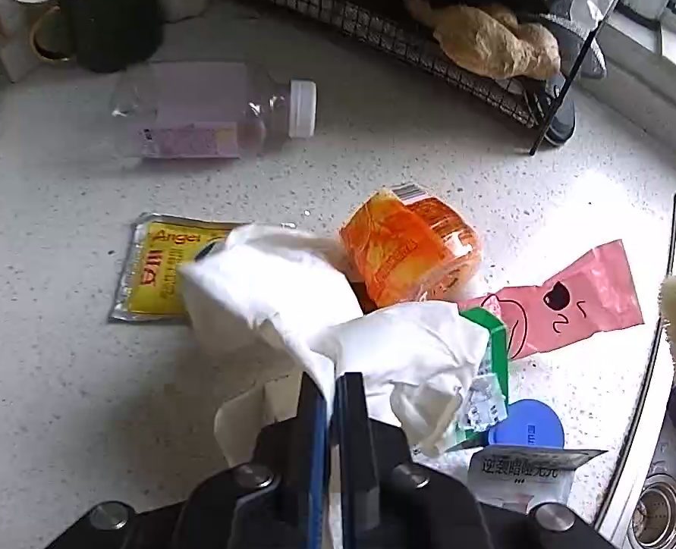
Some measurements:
Which is closest to the camera between the surface at (217, 527) and the surface at (605, 371)? Pretty sure it's the surface at (217, 527).
Compare the depth of the surface at (130, 67) and the surface at (510, 455); which is closer to the camera? The surface at (510, 455) is nearer.
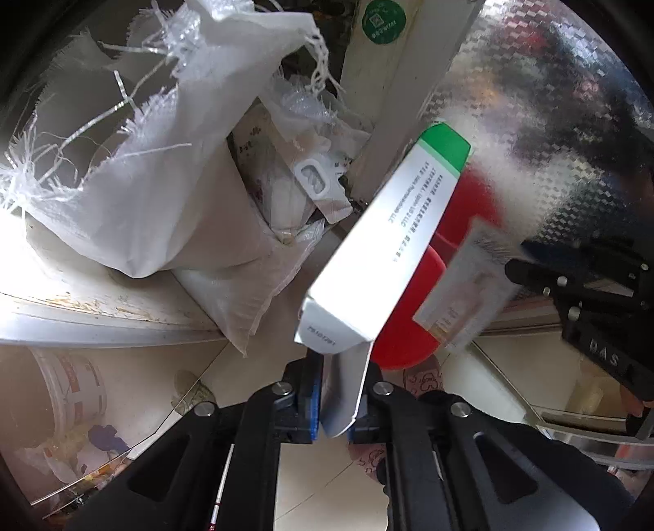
Which is closest to the camera between the surface at (155, 330) and the surface at (374, 99)? Pretty sure it's the surface at (155, 330).
Compare the depth of the surface at (184, 285) and the surface at (349, 342); which is closer to the camera? The surface at (349, 342) is nearer.
